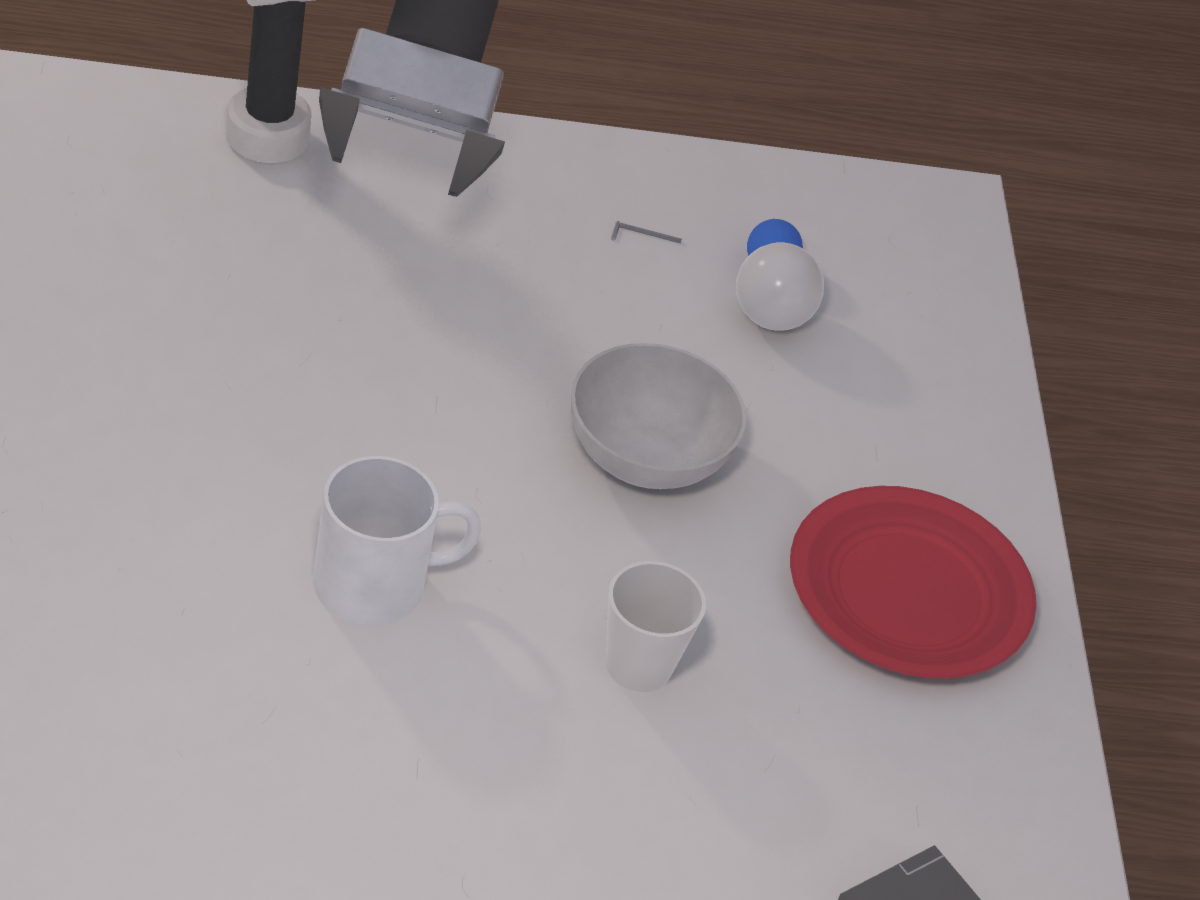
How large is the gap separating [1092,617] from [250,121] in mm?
1205

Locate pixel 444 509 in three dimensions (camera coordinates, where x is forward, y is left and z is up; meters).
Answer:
(1.831, 0.110, -0.042)

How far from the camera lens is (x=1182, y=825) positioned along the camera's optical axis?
2698mm

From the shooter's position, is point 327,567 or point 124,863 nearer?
point 124,863

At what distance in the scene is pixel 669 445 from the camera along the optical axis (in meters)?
2.019

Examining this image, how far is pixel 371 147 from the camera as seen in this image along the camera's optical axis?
2214 millimetres

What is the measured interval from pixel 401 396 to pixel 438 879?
449 millimetres

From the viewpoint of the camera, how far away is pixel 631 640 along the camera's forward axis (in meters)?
1.800

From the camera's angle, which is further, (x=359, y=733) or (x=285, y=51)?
(x=285, y=51)

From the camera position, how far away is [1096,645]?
285.4cm

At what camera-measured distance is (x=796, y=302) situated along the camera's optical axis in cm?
209.0

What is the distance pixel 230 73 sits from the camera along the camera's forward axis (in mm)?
3290

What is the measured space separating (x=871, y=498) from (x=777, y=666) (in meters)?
0.185

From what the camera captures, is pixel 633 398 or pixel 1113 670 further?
pixel 1113 670

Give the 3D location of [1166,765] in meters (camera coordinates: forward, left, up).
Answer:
(2.751, -0.605, -0.337)

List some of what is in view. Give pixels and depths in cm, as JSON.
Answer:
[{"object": "plate", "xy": [913, 582], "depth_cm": 196.1}, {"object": "bowl", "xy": [656, 415], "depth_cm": 203.7}]

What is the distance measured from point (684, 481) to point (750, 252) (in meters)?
0.296

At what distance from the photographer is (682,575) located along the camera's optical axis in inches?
72.14
